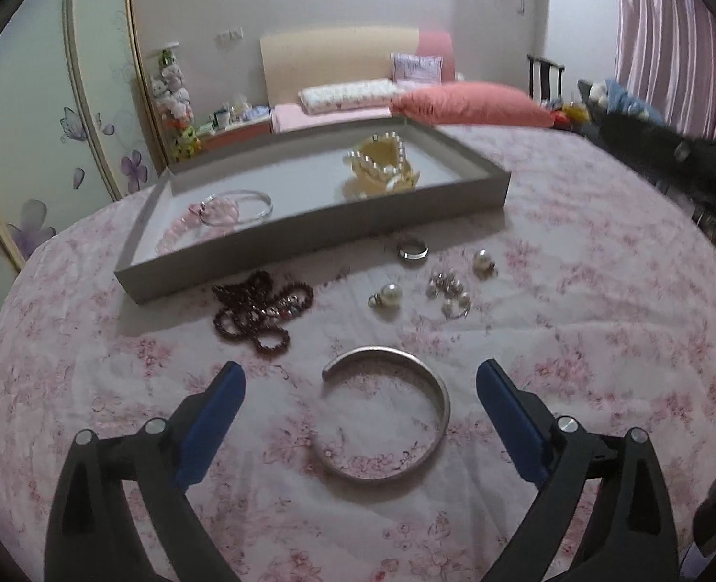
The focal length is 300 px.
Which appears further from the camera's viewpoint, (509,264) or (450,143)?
(450,143)

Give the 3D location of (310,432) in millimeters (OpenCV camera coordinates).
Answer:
(-22, 65, 124)

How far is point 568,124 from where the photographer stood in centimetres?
150.4

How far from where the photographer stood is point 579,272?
0.180 m

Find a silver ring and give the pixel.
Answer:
[411,250]

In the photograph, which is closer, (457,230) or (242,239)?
(242,239)

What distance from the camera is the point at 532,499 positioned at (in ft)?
0.294

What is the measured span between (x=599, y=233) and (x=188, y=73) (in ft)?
7.651

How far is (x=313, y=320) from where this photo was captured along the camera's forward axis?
168 mm

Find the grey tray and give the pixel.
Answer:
(315, 233)

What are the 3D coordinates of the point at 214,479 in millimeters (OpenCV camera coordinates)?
(-68, 89, 106)

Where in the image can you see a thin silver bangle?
[241,207]

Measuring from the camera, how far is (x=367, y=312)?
16.9 centimetres

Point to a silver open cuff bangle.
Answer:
[386,413]

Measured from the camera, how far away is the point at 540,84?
5.579ft

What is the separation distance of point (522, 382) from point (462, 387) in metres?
0.034

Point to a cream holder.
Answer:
[382, 168]

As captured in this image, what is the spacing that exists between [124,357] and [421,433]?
191 mm

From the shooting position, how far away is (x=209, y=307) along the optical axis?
17.8 cm

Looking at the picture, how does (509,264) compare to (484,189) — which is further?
(484,189)

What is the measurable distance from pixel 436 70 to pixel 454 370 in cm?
242.0

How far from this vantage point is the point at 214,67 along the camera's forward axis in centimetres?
141.4
